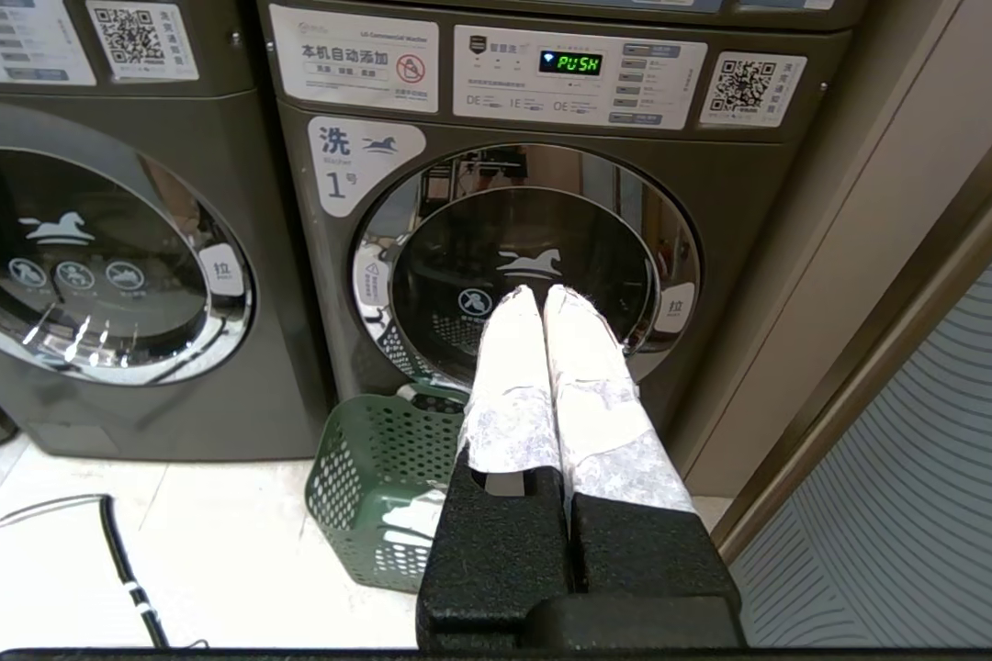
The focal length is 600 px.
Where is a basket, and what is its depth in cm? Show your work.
Location: (379, 476)
Endpoints: (351, 578), (402, 396)
Size in pixels = sqrt((402 - 351)**2 + (578 - 396)**2) = 189 px
True size ~ 36.3 cm
Distance = focal length * true size / size in pixels = 600 * 36.3 / 189 = 115.2 cm
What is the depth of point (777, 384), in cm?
108.8
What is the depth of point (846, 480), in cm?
54.4
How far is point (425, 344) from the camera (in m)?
1.00
